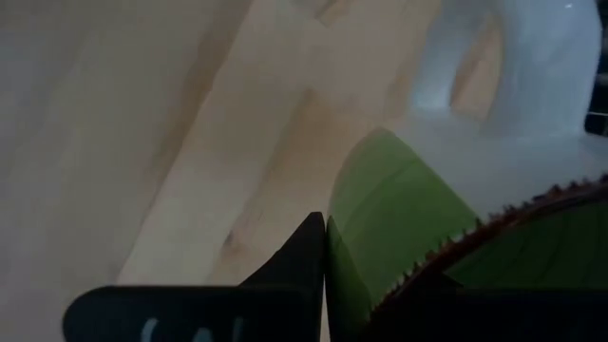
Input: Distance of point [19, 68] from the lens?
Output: approx. 139 mm
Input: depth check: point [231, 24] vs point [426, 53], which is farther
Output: point [426, 53]
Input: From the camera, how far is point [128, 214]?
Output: approx. 169 mm
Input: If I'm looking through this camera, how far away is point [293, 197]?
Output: approx. 194 mm
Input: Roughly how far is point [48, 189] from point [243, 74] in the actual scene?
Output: approx. 116 mm
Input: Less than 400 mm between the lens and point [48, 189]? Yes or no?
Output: yes
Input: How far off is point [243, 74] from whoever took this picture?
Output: approx. 165 mm
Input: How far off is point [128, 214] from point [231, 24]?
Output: approx. 116 mm
